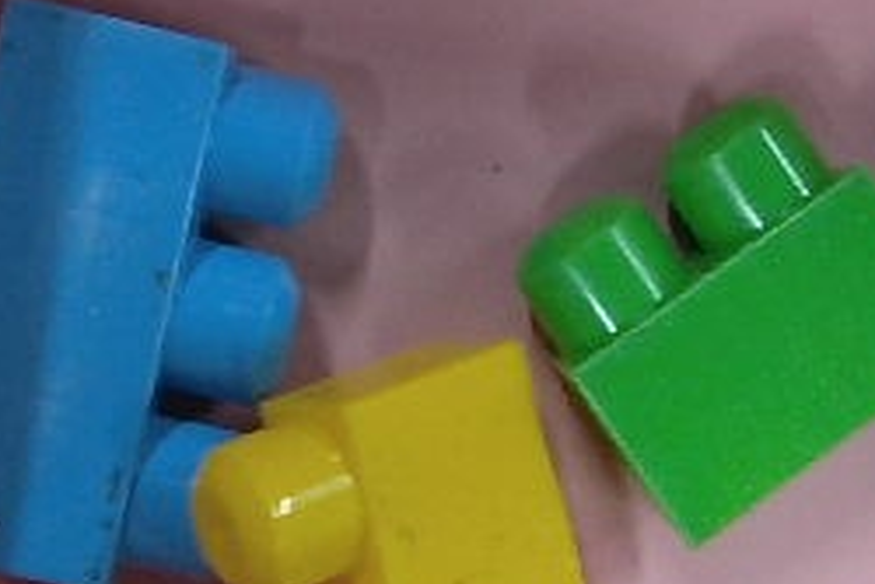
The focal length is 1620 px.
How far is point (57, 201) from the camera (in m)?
0.27
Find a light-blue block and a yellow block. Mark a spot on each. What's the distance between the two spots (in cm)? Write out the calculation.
Light-blue block: pixel (92, 302), depth ≈ 27.1 cm
Yellow block: pixel (393, 487), depth ≈ 26.5 cm
Gap in the image plane ≈ 5.9 cm
Depth gap = 27.1 − 26.5 = 0.6 cm
Total distance = √(gap in the image plane² + depth gap²) = √(5.9² + 0.6²) = 5.9 cm
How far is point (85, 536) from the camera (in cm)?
27.3
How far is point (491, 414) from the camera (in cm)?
27.3
